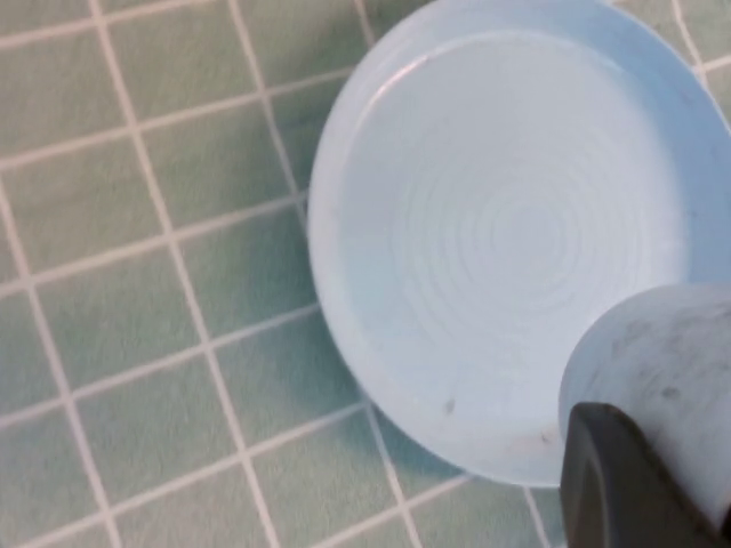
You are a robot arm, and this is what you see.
Could you tell me how far apart the point at 497,484 and the point at 279,464 really are? Answer in mm. 92
From this vantage point, how far off is the point at 358,49? Answer in mm. 305
Let me know the depth of the point at 459,300. Answer in mm. 296
How far from the camera would you say the point at 395,179 is? Answer in mm. 295
What depth would a depth sensor at the camera report for the point at 497,484? Answer in mm. 291
What's the camera depth reading for the point at 474,437? Answer in mm. 286
